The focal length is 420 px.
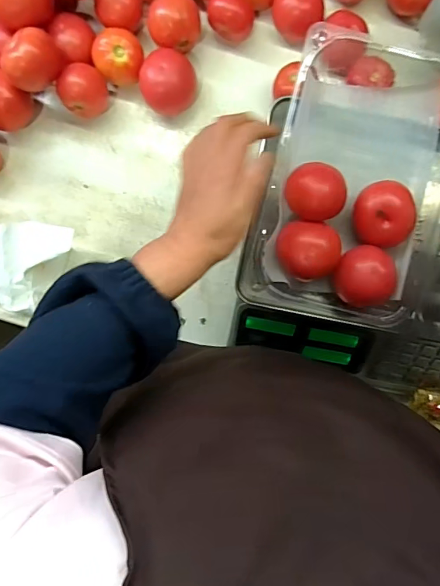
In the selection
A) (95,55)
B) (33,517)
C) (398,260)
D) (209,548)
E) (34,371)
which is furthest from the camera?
(95,55)

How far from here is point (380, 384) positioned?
0.577m

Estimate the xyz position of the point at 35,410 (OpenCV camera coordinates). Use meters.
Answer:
(-0.133, 0.086, 0.315)

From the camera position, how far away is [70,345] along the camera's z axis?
1.110 ft

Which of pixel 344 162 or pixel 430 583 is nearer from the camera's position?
pixel 430 583

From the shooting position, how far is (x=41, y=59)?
0.544m

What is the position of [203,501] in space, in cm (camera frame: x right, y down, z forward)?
(-0.7, 10.4, 20.8)

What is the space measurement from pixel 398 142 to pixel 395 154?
0.012 metres

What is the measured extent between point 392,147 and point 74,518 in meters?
0.463

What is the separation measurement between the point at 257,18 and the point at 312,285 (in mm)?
402

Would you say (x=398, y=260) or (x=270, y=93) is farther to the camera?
(x=270, y=93)

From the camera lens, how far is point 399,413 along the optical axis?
0.350 metres

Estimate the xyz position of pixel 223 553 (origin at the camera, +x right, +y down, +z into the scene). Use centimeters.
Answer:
(0.2, 11.7, 18.5)

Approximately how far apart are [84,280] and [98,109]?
354 mm

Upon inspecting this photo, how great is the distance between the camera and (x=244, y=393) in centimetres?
32.1

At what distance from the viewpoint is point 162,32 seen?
0.565 m

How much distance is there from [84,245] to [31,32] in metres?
0.269

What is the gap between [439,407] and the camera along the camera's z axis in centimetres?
54.4

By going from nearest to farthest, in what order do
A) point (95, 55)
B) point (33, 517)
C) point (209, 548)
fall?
point (209, 548) < point (33, 517) < point (95, 55)

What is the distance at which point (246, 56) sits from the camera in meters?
0.597

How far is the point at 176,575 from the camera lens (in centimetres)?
17.6

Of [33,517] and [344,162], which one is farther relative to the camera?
[344,162]

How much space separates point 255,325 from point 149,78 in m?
0.354
